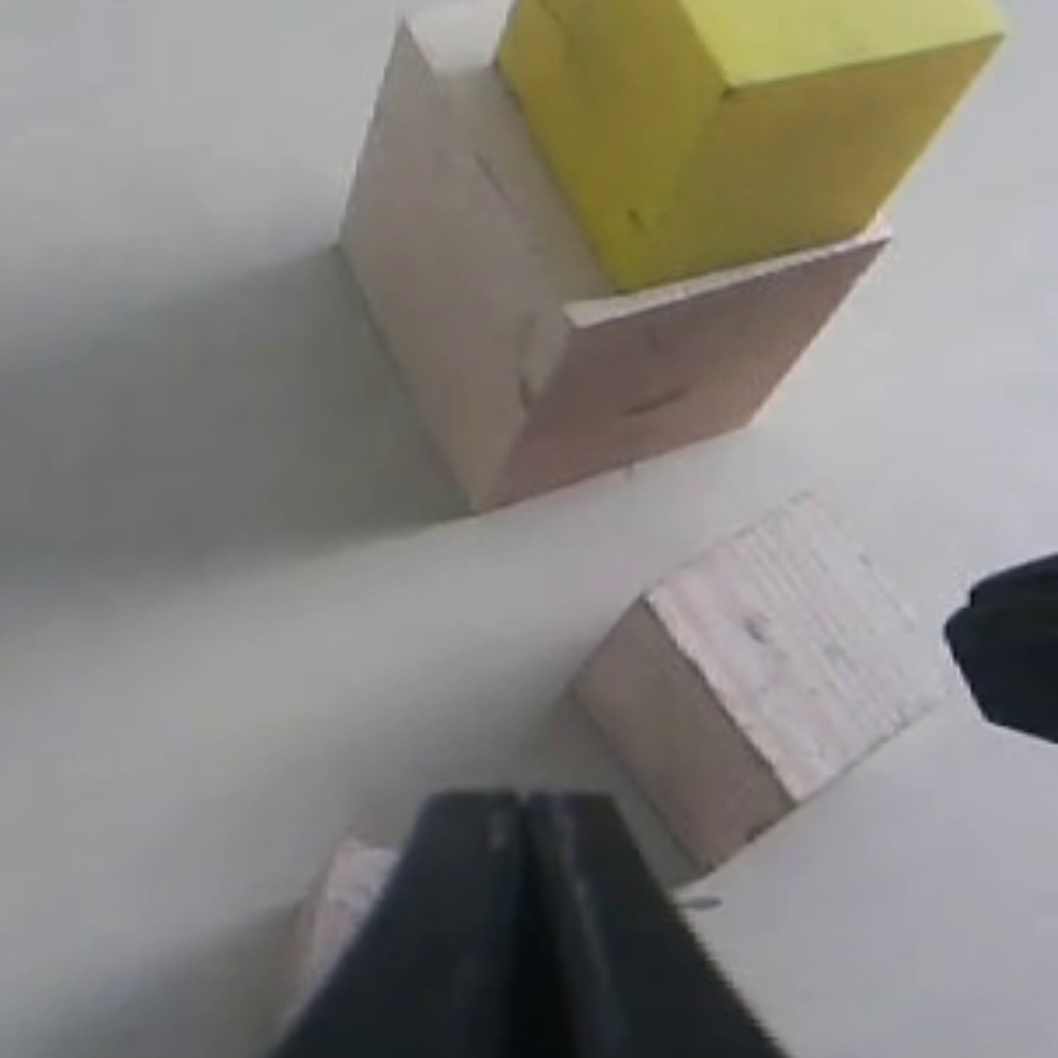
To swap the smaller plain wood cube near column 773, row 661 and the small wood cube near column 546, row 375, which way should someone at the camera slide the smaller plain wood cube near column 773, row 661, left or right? left
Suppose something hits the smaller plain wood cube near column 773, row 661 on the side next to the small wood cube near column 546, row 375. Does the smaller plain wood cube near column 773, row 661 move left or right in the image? right
